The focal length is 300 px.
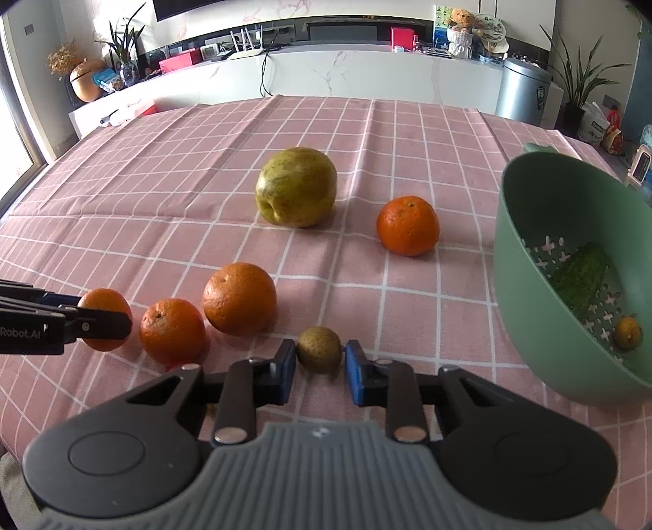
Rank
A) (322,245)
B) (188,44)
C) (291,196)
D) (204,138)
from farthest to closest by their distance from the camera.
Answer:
1. (188,44)
2. (204,138)
3. (322,245)
4. (291,196)

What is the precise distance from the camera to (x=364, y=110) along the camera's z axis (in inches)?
16.26

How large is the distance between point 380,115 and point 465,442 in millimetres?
440

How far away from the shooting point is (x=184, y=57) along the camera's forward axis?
143.7 cm

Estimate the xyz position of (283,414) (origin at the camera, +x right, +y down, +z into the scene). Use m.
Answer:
(-0.022, 0.079, 0.160)

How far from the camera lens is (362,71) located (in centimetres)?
131.9

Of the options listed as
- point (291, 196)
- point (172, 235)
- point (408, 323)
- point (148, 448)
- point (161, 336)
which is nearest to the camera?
point (148, 448)

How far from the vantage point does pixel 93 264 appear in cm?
25.0

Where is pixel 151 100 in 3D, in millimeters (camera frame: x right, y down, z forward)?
(-1118, -1150, 1543)

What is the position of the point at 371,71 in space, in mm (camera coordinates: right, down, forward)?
(260, -1048, 1312)

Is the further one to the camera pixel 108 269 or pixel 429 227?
pixel 108 269

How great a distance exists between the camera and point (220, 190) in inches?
11.70

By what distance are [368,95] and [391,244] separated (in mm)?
1537

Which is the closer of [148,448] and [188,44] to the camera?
[148,448]

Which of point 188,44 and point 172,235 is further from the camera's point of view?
point 188,44

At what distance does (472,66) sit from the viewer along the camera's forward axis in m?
1.149

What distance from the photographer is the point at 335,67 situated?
132.4 centimetres

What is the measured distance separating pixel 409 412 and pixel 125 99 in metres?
2.377

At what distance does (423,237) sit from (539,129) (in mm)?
426

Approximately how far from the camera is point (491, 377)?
0.529ft

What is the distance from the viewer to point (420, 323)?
0.622ft

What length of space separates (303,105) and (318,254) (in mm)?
334

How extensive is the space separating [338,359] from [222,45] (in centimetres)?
207.5
